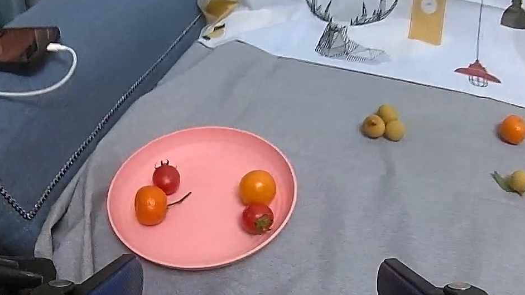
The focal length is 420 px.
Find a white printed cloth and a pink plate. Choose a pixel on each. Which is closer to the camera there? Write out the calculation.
White printed cloth: at (460, 14), depth: about 65.5 cm
Pink plate: at (203, 254), depth: about 39.3 cm
Comparison: 39.3 < 65.5
Closer: pink plate
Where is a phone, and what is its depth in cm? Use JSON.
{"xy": [3, 46], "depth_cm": 39.7}
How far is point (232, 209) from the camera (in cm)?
43.1
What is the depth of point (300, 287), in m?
0.368
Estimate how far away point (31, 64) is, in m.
0.381
